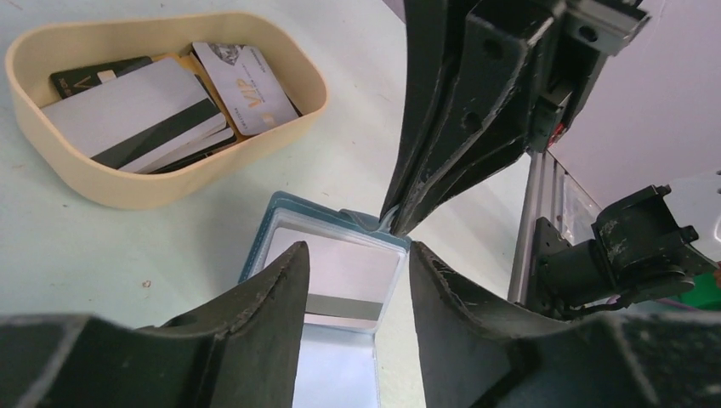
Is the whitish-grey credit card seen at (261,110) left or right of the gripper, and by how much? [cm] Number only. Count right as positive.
-7.3
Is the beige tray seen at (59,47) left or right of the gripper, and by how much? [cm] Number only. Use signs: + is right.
-16.2
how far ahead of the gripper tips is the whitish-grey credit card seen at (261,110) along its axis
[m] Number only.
0.146
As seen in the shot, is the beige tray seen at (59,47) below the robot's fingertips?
no
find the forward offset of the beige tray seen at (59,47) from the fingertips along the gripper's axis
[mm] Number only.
110
